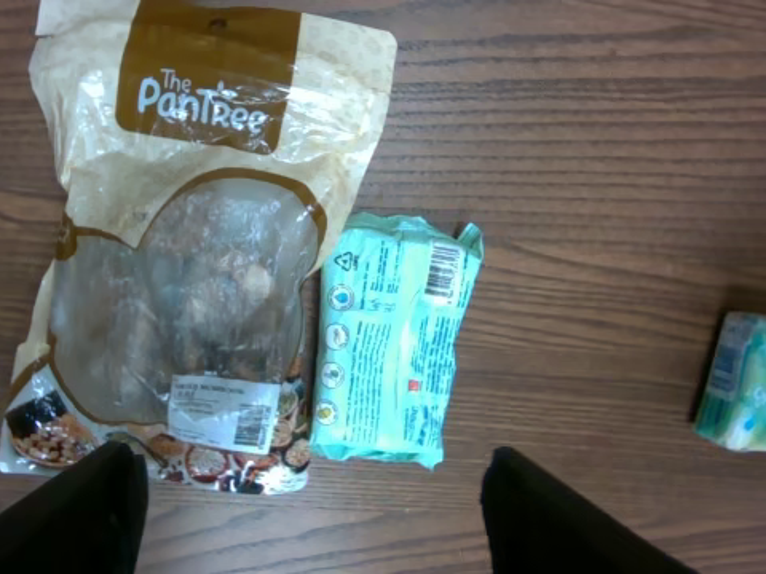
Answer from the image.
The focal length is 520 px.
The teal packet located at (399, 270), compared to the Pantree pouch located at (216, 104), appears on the right side in the image.
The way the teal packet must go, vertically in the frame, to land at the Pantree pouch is up.
